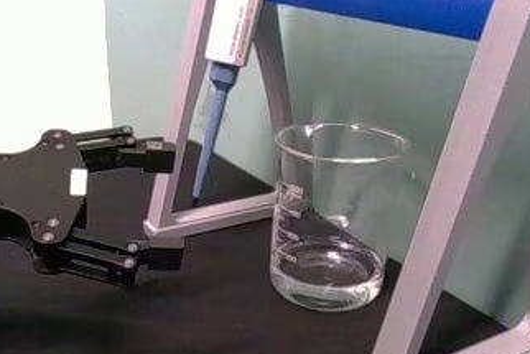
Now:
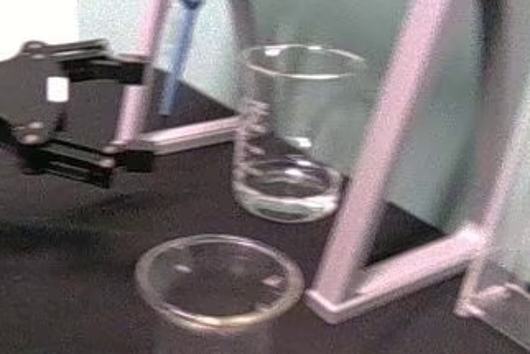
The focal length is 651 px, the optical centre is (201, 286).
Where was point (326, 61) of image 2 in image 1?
[368, 141]
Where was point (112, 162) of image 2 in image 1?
[135, 261]
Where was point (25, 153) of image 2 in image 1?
[42, 252]
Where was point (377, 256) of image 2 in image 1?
[428, 353]
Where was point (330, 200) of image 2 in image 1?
[372, 285]
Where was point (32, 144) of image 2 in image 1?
[49, 242]
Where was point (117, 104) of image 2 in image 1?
[149, 179]
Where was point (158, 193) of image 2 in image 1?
[188, 278]
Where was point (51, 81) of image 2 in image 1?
[72, 173]
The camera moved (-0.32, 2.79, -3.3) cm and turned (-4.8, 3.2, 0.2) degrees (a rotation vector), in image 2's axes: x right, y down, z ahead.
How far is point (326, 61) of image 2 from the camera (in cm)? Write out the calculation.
Match in image 1: (368, 141)
Lens distortion: small
Without the rotation = (368, 141) rotated by (4.8, -3.2, -0.2) degrees = (332, 84)
Parallax in y = 84 - 61 = 23 px
Pixels from centre = 84 - 286 = -202 px
Depth = (focal length * move down - pixels from centre * move ahead) / parallax = (651 * 2.79 - (-202) * (-3.3)) / 23 = (1816.29 - 666.6) / 23 = 1149.69 / 23 = 50.0 cm
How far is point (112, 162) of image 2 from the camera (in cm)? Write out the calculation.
Match in image 1: (135, 261)
Lens distortion: small
Without the rotation = (135, 261) rotated by (4.8, -3.2, -0.2) degrees = (97, 206)
Parallax in y = 206 - 162 = 44 px
Pixels from centre = 206 - 286 = -80 px
Depth = (focal length * move down - pixels from centre * move ahead) / parallax = (651 * 2.79 - (-80) * (-3.3)) / 44 = (1816.29 - 264) / 44 = 1552.29 / 44 = 35.3 cm
